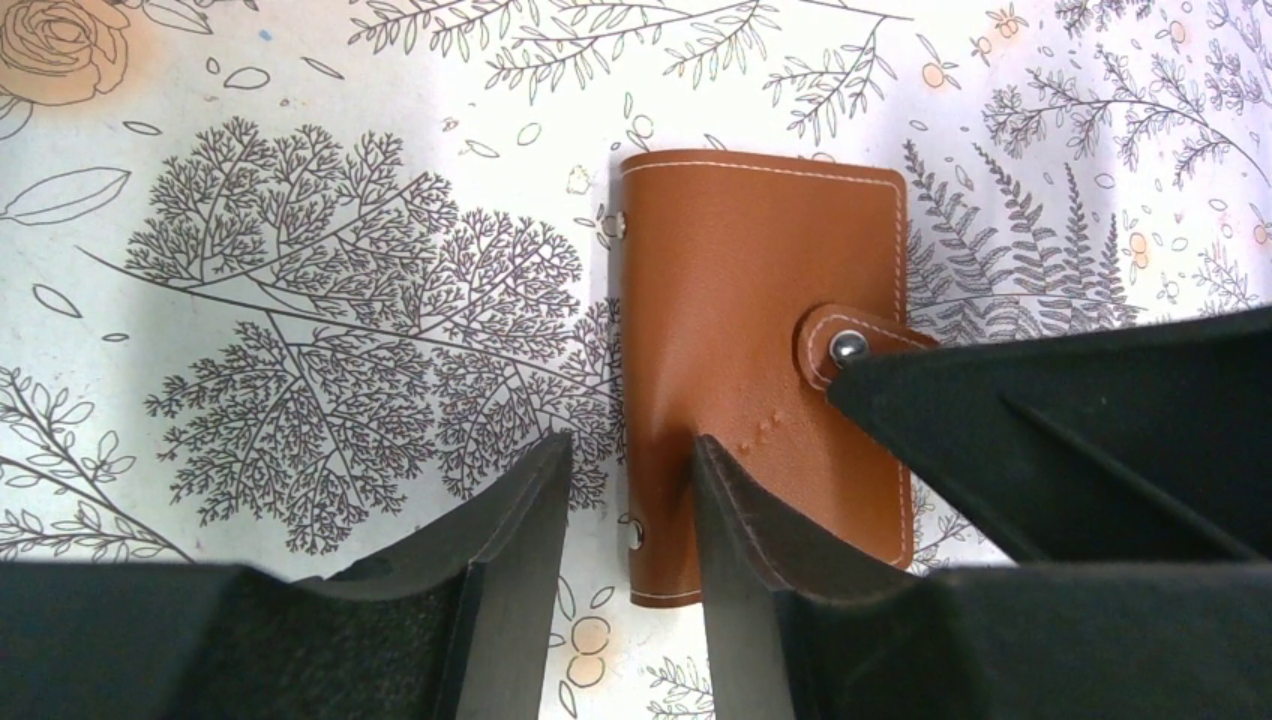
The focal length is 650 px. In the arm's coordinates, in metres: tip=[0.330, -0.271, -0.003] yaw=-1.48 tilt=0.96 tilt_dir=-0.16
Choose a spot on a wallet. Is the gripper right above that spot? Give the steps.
Wallet: pixel (765, 236)
Going straight down, the gripper lands at: (629, 447)
Gap right in the picture: about 0.032 m
Gap up in the picture: about 0.050 m
Picture right, in the arm's axes = (cos(yaw), sin(yaw)) = (cos(-1.48), sin(-1.48)) = (0.091, -0.996)
Picture up, in the arm's axes = (-sin(yaw), cos(yaw)) = (0.996, 0.091)
Move = gap right * picture right + gap up * picture up = 0.032 * (0.091, -0.996) + 0.050 * (0.996, 0.091) = (0.053, -0.027) m
Goal = tip + move = (0.330, -0.271) + (0.053, -0.027) = (0.383, -0.298) m
Distance to move = sqrt(0.053^2 + (-0.027)^2) = 0.059 m
Lined up (within 0.02 m)? 0.059 >= 0.02, so no
